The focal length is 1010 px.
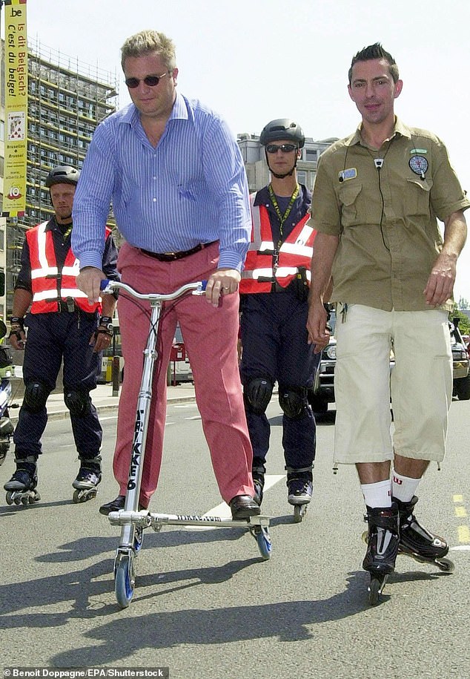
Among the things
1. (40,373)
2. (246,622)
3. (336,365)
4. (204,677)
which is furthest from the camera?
(40,373)

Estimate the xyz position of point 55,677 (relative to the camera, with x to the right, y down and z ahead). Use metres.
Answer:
(-0.51, 0.95, 2.84)

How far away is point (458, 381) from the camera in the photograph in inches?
813

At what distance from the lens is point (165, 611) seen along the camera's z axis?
359 centimetres

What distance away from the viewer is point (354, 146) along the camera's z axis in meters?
4.17

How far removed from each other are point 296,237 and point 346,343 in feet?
6.08

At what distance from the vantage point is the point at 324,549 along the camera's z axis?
4.73 metres

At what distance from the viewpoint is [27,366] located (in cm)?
636

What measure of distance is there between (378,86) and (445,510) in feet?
9.24

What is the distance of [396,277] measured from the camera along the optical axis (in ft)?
13.3

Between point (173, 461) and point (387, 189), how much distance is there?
5416 mm

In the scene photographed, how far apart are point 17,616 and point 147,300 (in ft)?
4.64

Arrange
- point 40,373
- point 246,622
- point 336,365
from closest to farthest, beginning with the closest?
1. point 246,622
2. point 336,365
3. point 40,373

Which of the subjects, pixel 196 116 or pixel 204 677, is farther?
pixel 196 116

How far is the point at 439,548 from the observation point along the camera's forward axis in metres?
4.14

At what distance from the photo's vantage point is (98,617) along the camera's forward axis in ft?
11.5

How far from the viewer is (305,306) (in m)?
5.66

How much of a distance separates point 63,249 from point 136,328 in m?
2.33

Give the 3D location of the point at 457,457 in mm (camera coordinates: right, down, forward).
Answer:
(2035, 1077, 9227)

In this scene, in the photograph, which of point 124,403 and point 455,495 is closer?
point 124,403

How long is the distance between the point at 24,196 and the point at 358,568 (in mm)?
29146

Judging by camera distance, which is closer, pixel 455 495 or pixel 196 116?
pixel 196 116

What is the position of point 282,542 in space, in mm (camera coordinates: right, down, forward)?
(230, 990, 4926)
